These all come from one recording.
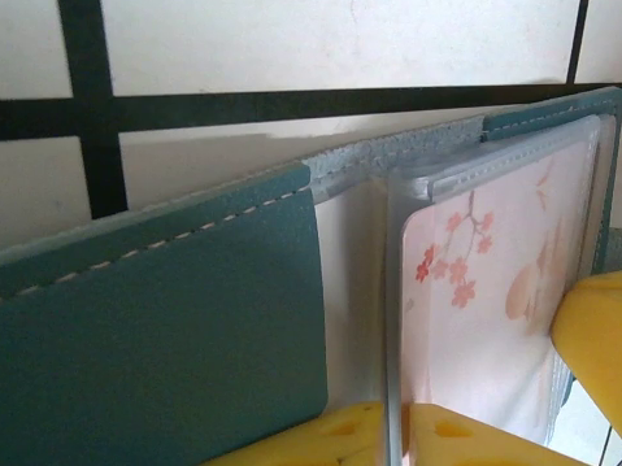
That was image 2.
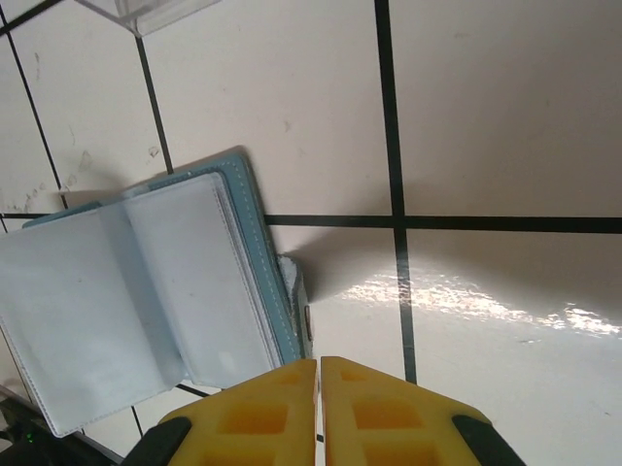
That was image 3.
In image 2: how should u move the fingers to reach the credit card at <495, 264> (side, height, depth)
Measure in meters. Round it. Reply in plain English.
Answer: Along the gripper's own axes, the credit card at <495, 264> is offset from the fingertips by 0.02 m right, 0.02 m up and 0.02 m forward.
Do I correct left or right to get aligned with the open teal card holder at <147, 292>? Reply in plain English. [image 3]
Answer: Aligning the TCP with the open teal card holder at <147, 292> requires a shift to the left.
